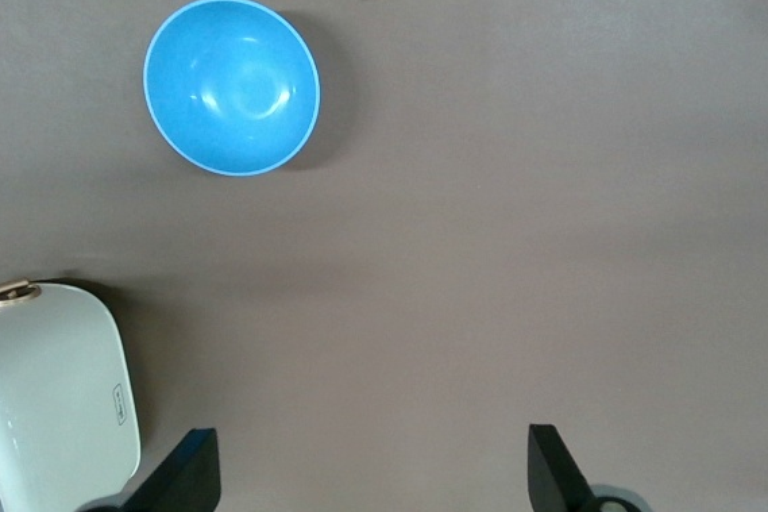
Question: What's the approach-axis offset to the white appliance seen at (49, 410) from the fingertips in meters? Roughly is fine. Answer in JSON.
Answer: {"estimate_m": 0.24}

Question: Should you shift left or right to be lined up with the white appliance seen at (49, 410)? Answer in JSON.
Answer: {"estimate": "left"}

